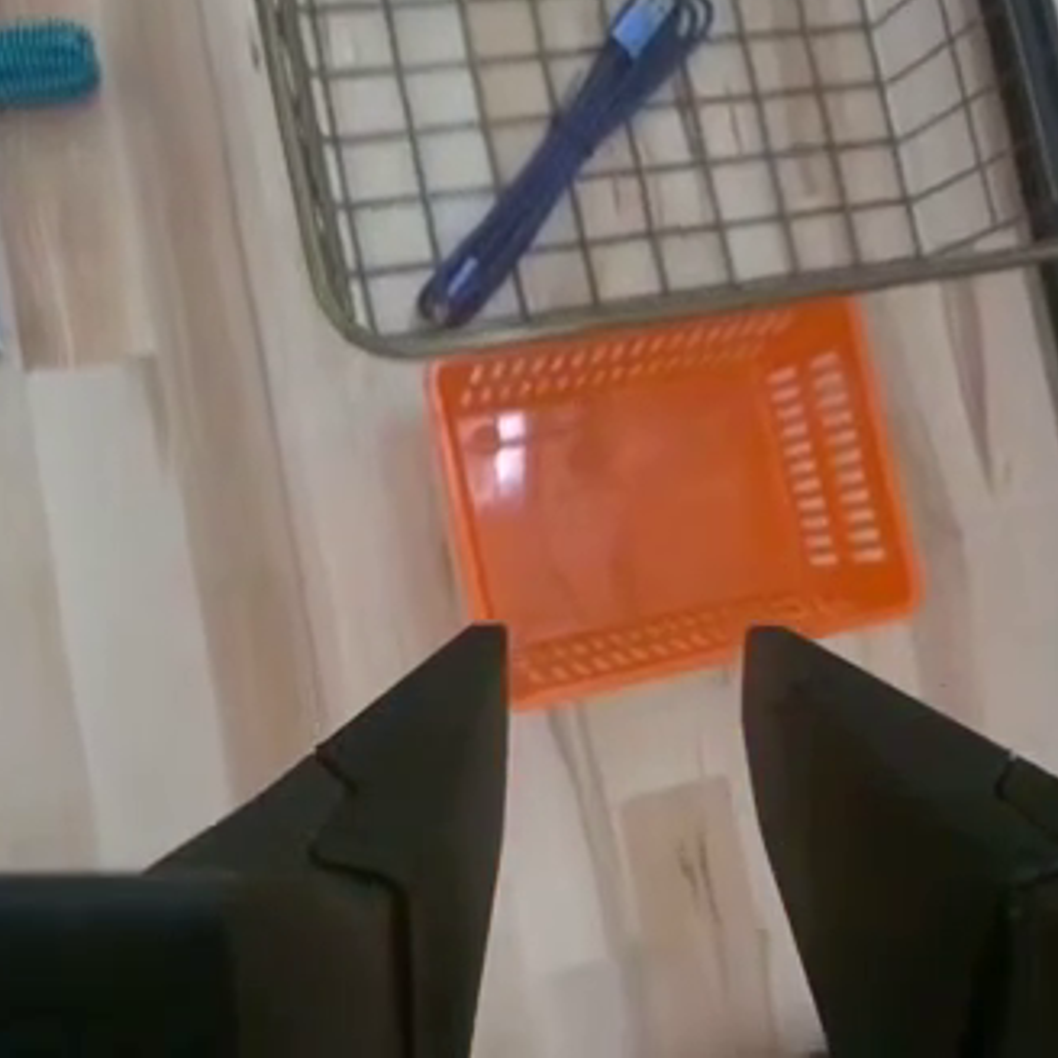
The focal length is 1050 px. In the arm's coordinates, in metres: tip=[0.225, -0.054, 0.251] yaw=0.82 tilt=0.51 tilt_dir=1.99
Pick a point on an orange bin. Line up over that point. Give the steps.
Orange bin: at (672, 495)
Spot straight below the gripper: (396, 611)
Error right in the image: about 0.103 m
Error up in the image: about 0.043 m
Image right, in the arm's axes = (cos(yaw), sin(yaw)) = (cos(0.82), sin(0.82)) = (0.682, 0.731)
Image up, in the arm's axes = (-sin(yaw), cos(yaw)) = (-0.731, 0.682)
Move = error right * image right + error up * image up = 0.103 * (0.682, 0.731) + 0.043 * (-0.731, 0.682) = (0.039, 0.105) m
New position = tip + move = (0.225, -0.054) + (0.039, 0.105) = (0.264, 0.051) m
Length of the move = sqrt(0.039^2 + 0.105^2) = 0.112 m
Lined up before moving (within 0.02 m)? 0.112 >= 0.02, so no
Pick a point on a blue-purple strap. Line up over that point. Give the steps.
Blue-purple strap: at (553, 146)
Spot straight below the gripper: (396, 611)
Error right in the image: about 0.056 m
Error up in the image: about 0.175 m
Image right, in the arm's axes = (cos(yaw), sin(yaw)) = (cos(0.82), sin(0.82)) = (0.682, 0.731)
Image up, in the arm's axes = (-sin(yaw), cos(yaw)) = (-0.731, 0.682)
Move = error right * image right + error up * image up = 0.056 * (0.682, 0.731) + 0.175 * (-0.731, 0.682) = (-0.090, 0.160) m
New position = tip + move = (0.225, -0.054) + (-0.090, 0.160) = (0.135, 0.106) m
Length of the move = sqrt((-0.090)^2 + 0.160^2) = 0.184 m
Lined up before moving (within 0.02 m)? 0.184 >= 0.02, so no
